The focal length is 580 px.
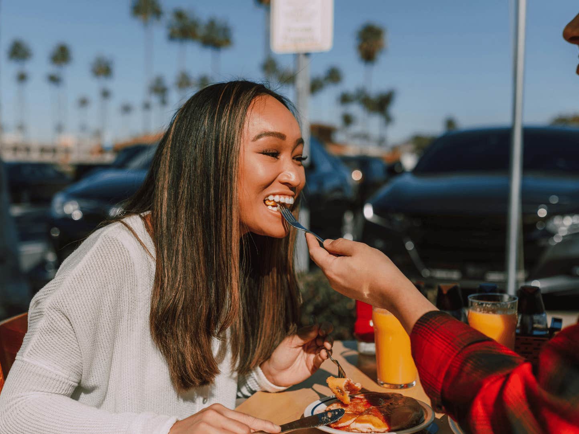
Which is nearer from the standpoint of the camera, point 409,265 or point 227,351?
point 227,351

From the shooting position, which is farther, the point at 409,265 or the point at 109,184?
the point at 109,184

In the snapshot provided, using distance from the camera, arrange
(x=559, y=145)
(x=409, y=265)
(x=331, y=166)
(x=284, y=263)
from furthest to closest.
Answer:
(x=331, y=166)
(x=559, y=145)
(x=409, y=265)
(x=284, y=263)

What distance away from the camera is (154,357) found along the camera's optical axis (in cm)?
167

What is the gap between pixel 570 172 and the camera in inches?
208

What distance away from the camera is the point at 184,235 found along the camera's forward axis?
169cm

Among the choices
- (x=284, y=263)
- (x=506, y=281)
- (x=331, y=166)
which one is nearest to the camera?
(x=284, y=263)

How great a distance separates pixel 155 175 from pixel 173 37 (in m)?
68.0

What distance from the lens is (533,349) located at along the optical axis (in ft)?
5.98

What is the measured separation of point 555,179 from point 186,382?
430 centimetres

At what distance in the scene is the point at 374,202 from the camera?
5.03 metres

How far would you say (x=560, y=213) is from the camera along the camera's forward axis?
14.4 ft

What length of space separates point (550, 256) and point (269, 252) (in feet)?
9.80

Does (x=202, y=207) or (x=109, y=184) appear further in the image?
(x=109, y=184)

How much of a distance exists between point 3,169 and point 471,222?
3816 millimetres

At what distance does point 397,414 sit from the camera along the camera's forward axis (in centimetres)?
143

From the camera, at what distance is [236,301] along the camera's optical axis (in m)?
1.75

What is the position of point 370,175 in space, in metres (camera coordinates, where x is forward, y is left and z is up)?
(16.82, -2.31, 1.21)

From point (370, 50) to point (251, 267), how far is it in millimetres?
61148

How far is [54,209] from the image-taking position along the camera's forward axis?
593 cm

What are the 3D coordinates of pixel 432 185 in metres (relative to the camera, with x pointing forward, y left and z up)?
(5.21, -1.27, 0.28)

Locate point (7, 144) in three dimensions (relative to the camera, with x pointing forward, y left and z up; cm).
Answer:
(6640, 3249, 840)

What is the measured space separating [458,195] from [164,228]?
3632 mm
